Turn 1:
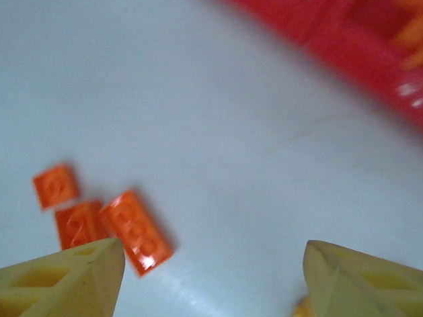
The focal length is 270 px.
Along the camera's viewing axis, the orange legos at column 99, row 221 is 216 mm out.
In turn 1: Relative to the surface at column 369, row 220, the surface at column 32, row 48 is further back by 53 mm.
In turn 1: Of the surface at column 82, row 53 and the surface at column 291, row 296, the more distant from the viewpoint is the surface at column 82, row 53.
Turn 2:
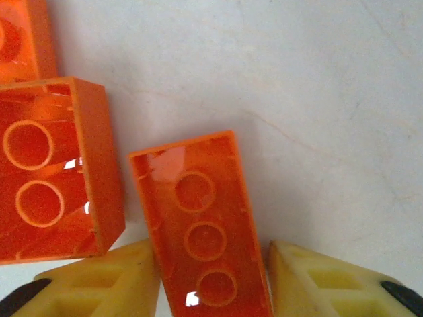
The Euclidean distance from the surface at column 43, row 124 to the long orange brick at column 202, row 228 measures 52 mm.
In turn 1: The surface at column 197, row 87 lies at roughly 220 mm from the camera.
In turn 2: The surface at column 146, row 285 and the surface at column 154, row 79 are 62 mm apart.
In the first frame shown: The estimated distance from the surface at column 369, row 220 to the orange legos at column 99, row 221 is 211 mm.
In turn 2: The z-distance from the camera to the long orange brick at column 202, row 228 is 81 mm.
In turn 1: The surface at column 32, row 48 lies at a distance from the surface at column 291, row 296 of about 317 mm.
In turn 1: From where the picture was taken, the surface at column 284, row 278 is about 203 mm away.
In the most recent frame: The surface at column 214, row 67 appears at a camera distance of 85 mm.
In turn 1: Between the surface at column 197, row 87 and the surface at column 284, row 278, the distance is 168 mm.
